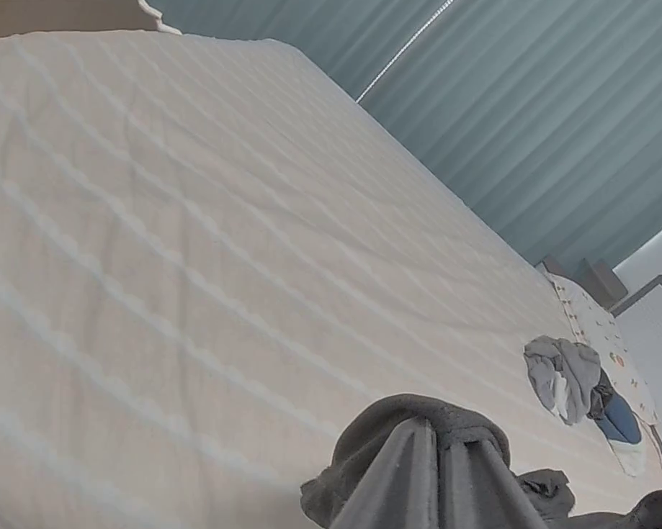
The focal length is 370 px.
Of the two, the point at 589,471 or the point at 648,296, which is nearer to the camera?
the point at 589,471

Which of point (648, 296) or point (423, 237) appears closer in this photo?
point (423, 237)

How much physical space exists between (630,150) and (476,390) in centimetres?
165.9

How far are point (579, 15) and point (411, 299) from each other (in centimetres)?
155.5

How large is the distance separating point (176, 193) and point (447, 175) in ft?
4.970

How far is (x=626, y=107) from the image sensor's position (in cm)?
129.8

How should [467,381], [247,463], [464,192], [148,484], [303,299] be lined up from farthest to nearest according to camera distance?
[464,192], [467,381], [303,299], [247,463], [148,484]

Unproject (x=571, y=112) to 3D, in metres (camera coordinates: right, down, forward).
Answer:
(1.093, -0.716, 1.400)

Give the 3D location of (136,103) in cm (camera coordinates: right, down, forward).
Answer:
(-29.7, -22.6, 51.2)

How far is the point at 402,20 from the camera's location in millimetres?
1412

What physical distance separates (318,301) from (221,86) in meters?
0.512

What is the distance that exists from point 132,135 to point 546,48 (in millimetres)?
1650

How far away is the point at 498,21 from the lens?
1.301 meters

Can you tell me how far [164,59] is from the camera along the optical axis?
0.641 m

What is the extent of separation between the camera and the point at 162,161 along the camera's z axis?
0.479 meters

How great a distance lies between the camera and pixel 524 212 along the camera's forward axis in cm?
172.1

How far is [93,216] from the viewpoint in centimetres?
36.4

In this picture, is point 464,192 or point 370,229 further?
point 464,192

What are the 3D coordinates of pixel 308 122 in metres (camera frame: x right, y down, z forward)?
(-0.066, -0.351, 0.910)

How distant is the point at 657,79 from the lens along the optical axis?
117.7cm

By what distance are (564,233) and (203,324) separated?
192.4 centimetres

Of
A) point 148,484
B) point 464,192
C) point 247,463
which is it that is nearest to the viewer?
point 148,484

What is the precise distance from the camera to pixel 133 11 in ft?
5.210
